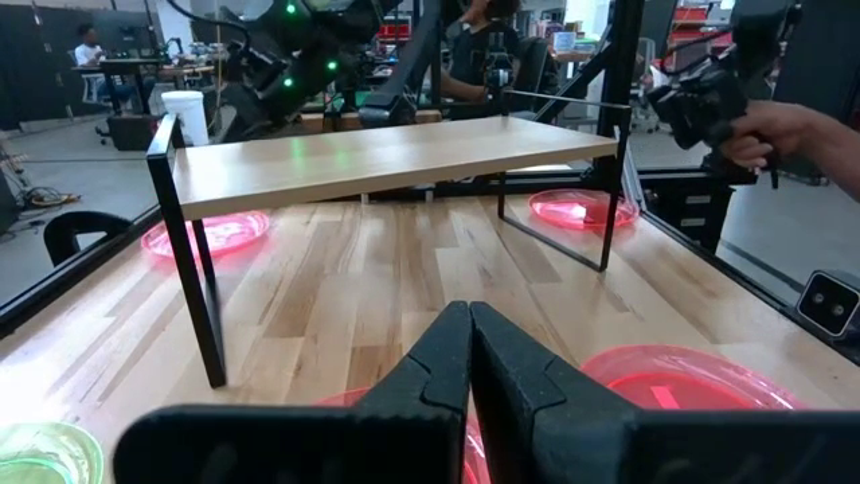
In the left-right direction, the green plate at 49,451 is displaced from the claw by 26.3 cm left.
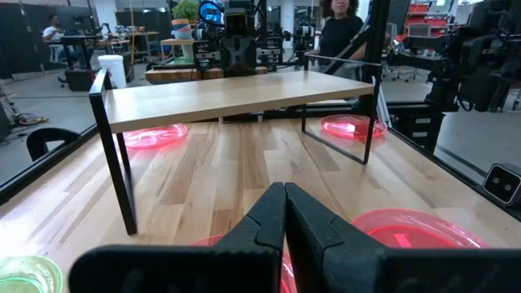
In the left-right direction, the green plate at 29,273 is displaced from the claw by 26.3 cm left.
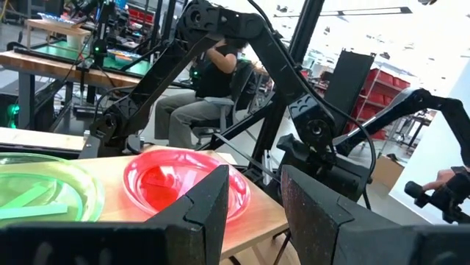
In the left-right direction, the pink plate at 165,171 is displaced from the claw by 10.7 cm left.
